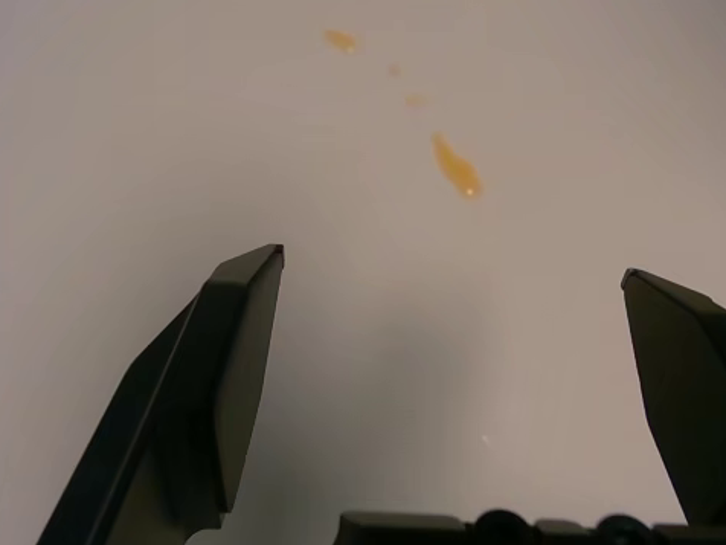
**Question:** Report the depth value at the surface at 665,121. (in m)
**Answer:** 0.268

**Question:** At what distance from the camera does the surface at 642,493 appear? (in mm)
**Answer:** 232

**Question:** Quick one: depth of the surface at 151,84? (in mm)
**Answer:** 285

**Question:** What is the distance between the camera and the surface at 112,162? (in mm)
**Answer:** 278

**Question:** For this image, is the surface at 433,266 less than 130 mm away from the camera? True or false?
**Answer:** false

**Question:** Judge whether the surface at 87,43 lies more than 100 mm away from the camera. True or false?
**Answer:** true

